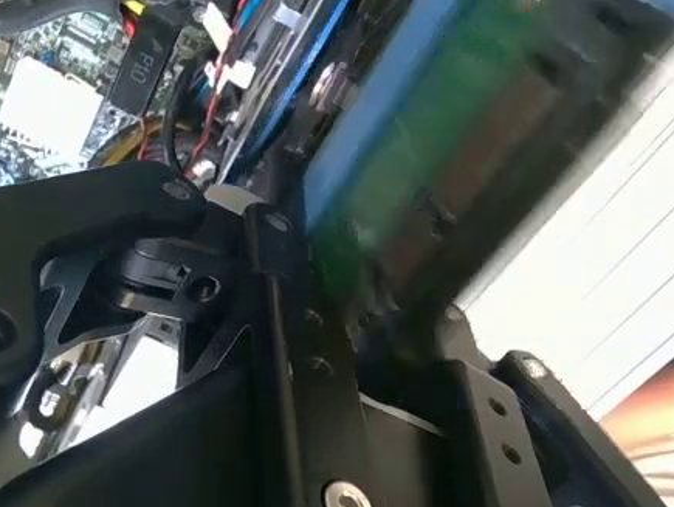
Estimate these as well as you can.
Along the viewing direction, how far away is the spot at column 264, row 343?
Answer:
Around 8.5 cm.
Judge whether the spot at column 515, row 413 lies more than 7.3 cm away from the camera. Answer yes or no.
Answer:
Yes.
Next, the distance between the spot at column 515, row 413 and the spot at column 264, row 343.
Answer:
Around 4.2 cm.
what depth is the spot at column 440, row 354 at
Answer:
Around 11.1 cm.
